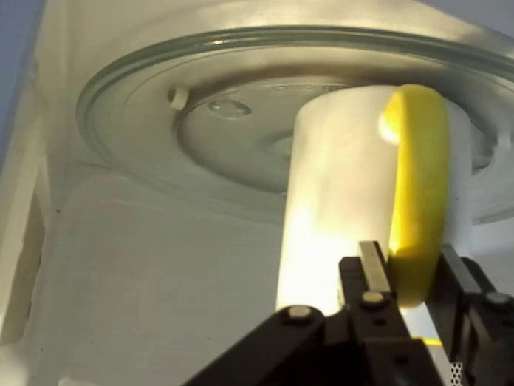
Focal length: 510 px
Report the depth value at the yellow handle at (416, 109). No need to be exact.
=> ~16 centimetres
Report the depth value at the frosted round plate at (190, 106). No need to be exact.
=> ~24 centimetres
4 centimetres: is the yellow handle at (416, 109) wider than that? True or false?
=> False
